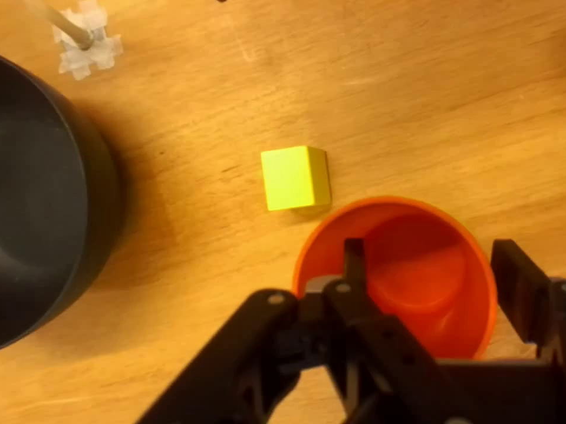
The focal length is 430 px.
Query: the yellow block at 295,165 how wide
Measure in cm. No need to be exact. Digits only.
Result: 4
